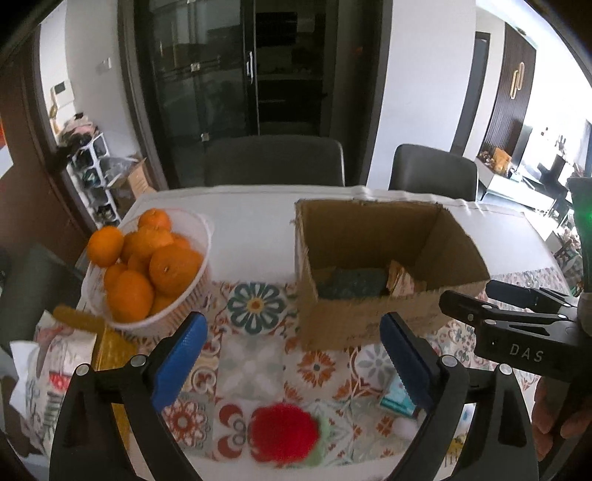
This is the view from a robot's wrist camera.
Query: Where along the depth axis is point (x=249, y=301), counting from the camera?
A. 14.3 inches
B. 9.6 inches
C. 21.2 inches
D. 6.5 inches
Result: A
Query: Where along the depth axis is point (x=168, y=291), counting from the camera?
A. 6.2 inches
B. 10.7 inches
Result: B
Query: Where along the depth axis is point (x=319, y=189), counting from the camera?
A. 13.1 inches
B. 22.7 inches
Result: B
